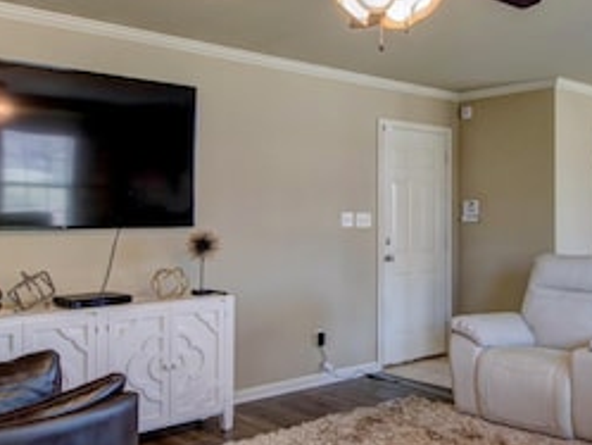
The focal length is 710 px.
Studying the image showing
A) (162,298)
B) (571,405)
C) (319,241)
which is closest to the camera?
(571,405)

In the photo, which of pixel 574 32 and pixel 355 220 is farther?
pixel 355 220

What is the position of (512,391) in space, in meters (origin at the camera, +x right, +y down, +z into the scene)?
(1.25, 0.97, 3.95)

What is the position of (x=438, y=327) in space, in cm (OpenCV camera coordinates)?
(129, 93, 621)

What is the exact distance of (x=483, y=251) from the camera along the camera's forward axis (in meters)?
6.07

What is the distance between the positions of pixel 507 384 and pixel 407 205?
2.25m

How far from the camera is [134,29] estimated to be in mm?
4463

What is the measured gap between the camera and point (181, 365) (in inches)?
165

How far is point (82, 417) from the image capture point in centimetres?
247

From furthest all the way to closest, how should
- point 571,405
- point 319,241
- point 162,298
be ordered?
1. point 319,241
2. point 162,298
3. point 571,405

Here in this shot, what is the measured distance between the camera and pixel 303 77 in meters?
5.26

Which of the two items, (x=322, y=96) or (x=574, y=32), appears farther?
(x=322, y=96)

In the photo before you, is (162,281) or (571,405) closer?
(571,405)

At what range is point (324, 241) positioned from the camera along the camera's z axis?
5392 mm

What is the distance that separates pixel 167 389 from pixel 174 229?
1.04 metres

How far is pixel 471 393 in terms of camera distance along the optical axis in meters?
4.20

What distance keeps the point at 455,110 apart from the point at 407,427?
320cm

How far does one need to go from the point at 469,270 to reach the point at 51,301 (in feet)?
11.7

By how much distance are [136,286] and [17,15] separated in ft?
5.47

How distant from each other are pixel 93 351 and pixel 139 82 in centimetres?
160

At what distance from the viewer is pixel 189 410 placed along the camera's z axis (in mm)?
4198

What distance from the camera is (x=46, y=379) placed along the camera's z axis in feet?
10.3

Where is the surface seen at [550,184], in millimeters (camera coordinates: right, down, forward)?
(2065, -307, 5512)
